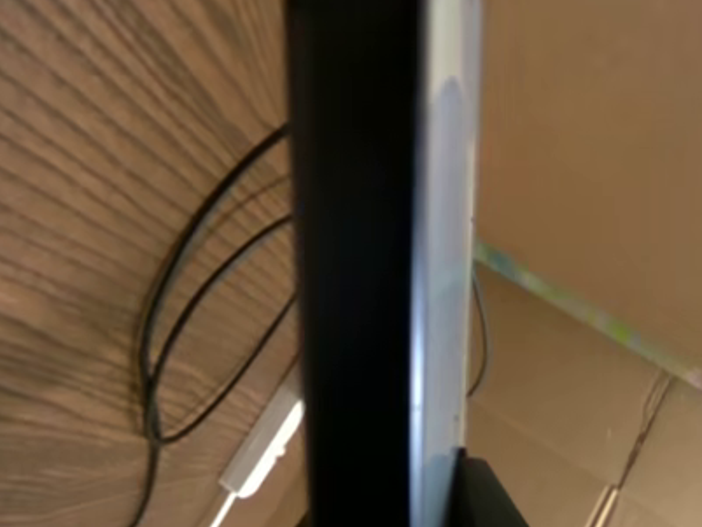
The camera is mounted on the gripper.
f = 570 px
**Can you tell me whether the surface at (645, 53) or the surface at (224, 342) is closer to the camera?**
surface at (224, 342)

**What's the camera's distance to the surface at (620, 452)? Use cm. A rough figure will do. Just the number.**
86

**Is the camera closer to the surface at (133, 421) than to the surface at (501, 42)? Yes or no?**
yes

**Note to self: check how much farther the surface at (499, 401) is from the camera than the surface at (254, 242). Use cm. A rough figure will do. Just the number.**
58

